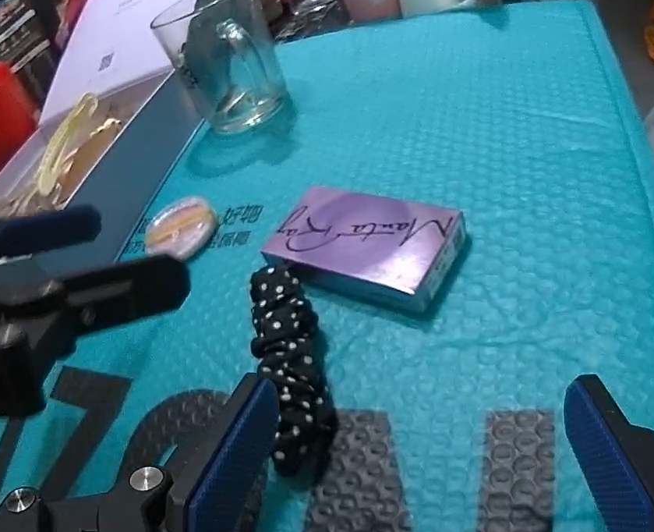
1. Checking: how far is point 347,235 from my camera right now? Measure in cm.
Point 347,235 sits 22.0 cm from the camera.
2. Tell me the distance from the viewpoint to point 256,316. Measure in cm.
Judging by eye, point 256,316 is 20.6 cm from the camera.
3. Let me know the depth of point 562,35. Measure in cm.
The camera depth at point 562,35 is 29.5 cm.
4. Which has the larger depth value, point 93,421 or point 319,480?
Measured from the camera, the farther of point 93,421 and point 319,480 is point 93,421.
5. distance camera point 193,9
Measure in cm.
The distance between the lens and point 193,9 is 34.9 cm.
6. How far does point 93,421 sit from point 319,480? Measure in cm.
The straight-line distance between point 319,480 and point 93,421 is 13.5 cm.
7. Give an estimate of the distance between point 347,235 and point 193,9. Measure in cm.
In the real scene, point 347,235 and point 193,9 are separated by 26.6 cm, point to point.
